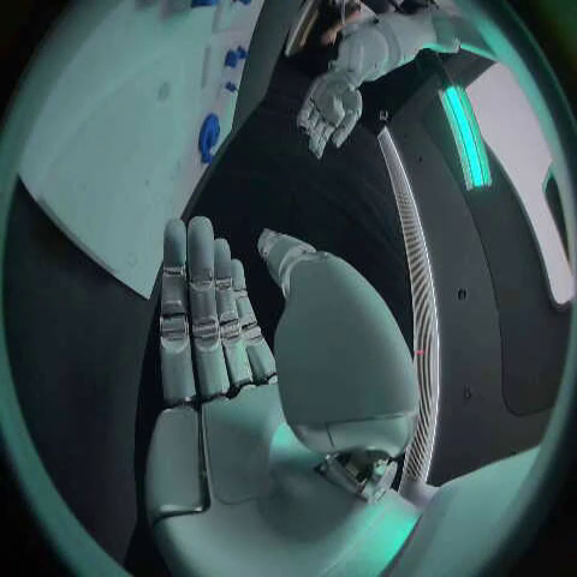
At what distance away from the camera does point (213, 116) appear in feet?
0.63

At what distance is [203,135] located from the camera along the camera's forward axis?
0.653 feet
